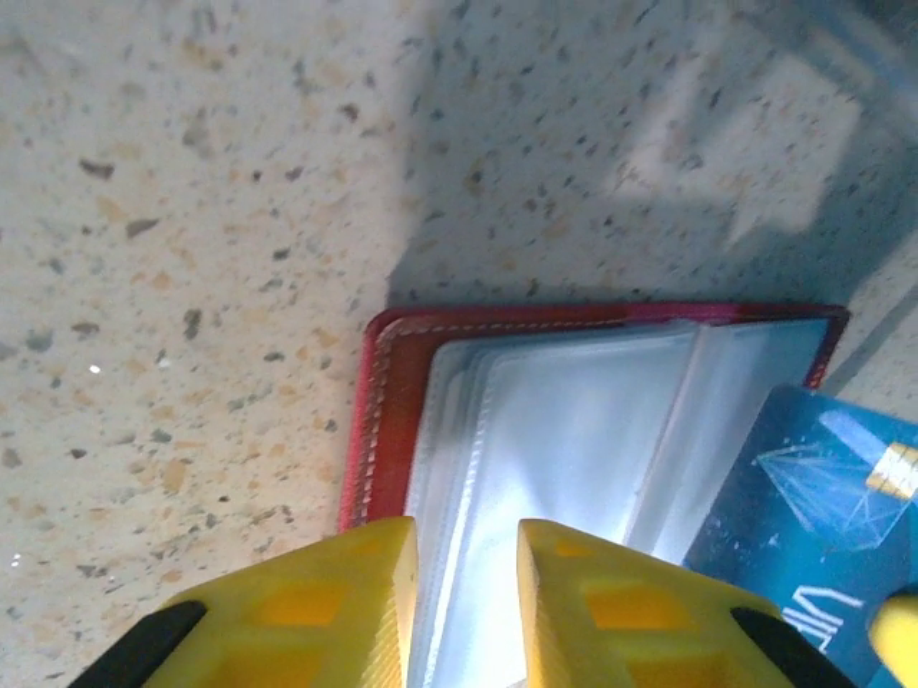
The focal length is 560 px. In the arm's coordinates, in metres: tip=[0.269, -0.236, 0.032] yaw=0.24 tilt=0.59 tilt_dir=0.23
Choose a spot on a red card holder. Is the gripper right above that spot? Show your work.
Red card holder: pixel (403, 337)
Where the gripper would land: (430, 505)
Offset right in the image ≈ -0.001 m
Offset up in the image ≈ 0.033 m
Image right, in the arm's axes = (cos(yaw), sin(yaw)) = (cos(0.24), sin(0.24)) = (0.971, 0.238)
Image up, in the arm's axes = (-sin(yaw), cos(yaw)) = (-0.238, 0.971)
Move = offset right × image right + offset up × image up = -0.001 × (0.971, 0.238) + 0.033 × (-0.238, 0.971) = (-0.009, 0.032) m
Goal = tip + move = (0.269, -0.236) + (-0.009, 0.032) = (0.260, -0.204) m
Length of the move = √((-0.009)² + 0.032²) = 0.033 m
Lined up (within 0.02 m)? 0.033 ≥ 0.02, so no
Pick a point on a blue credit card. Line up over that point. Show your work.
Blue credit card: pixel (811, 523)
Where the gripper would land: (430, 505)
Offset right in the image ≈ 0.089 m
Offset up in the image ≈ -0.029 m
Image right, in the arm's axes = (cos(yaw), sin(yaw)) = (cos(0.24), sin(0.24)) = (0.971, 0.238)
Image up, in the arm's axes = (-sin(yaw), cos(yaw)) = (-0.238, 0.971)
Move = offset right × image right + offset up × image up = 0.089 × (0.971, 0.238) + (-0.029) × (-0.238, 0.971) = (0.093, -0.007) m
Goal = tip + move = (0.269, -0.236) + (0.093, -0.007) = (0.362, -0.243) m
Length of the move = √(0.093² + (-0.007)²) = 0.093 m
Lined up to begin with (within 0.02 m)? 0.093 ≥ 0.02, so no
